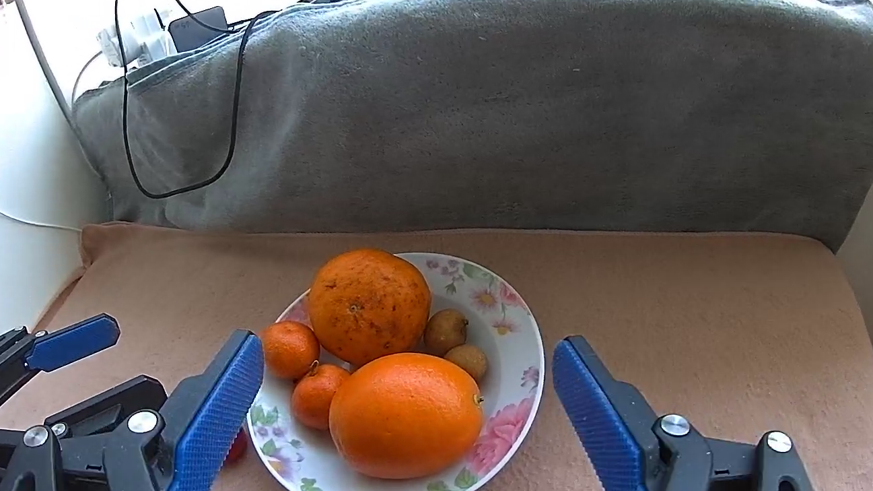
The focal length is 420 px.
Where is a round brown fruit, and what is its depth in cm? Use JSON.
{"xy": [444, 331], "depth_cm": 24.1}
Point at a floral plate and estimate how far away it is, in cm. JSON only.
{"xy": [299, 456], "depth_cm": 20.2}
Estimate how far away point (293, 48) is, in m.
0.255
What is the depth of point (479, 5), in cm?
20.7
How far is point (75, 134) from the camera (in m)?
0.416
